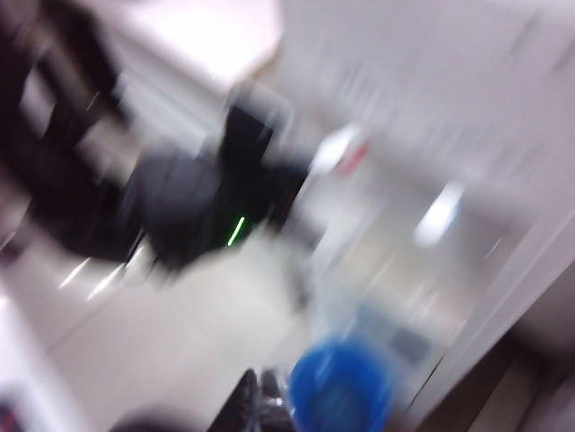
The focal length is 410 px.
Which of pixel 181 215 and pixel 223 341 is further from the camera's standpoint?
pixel 223 341

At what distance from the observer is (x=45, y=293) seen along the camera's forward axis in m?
1.270

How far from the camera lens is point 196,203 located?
0.993 feet

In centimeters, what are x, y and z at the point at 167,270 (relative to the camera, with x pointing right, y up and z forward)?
(-10.3, -4.7, 35.7)

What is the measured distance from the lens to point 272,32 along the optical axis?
1.795ft

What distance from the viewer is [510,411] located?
94.4cm

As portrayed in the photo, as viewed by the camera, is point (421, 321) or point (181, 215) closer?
point (181, 215)

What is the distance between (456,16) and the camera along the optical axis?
0.236 m

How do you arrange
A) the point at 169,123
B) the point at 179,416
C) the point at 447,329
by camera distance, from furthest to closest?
the point at 179,416, the point at 169,123, the point at 447,329

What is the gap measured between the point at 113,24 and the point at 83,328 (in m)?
0.872

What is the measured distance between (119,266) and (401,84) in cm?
26.8

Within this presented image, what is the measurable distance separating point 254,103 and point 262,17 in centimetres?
27.6

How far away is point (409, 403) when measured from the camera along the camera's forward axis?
2.950 feet

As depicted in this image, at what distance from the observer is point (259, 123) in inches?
13.82

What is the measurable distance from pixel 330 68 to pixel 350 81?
22 millimetres

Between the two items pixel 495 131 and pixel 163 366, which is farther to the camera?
pixel 163 366

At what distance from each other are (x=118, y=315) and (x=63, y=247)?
955 millimetres

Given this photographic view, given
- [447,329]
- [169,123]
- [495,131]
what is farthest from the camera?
[169,123]

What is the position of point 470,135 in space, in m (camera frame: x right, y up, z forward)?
(0.126, 0.055, 0.284)

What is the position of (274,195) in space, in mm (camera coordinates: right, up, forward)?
(-12, 20, 397)

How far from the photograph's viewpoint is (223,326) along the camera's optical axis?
3.738ft

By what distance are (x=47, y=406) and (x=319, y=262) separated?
442 millimetres

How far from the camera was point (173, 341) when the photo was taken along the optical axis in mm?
1137
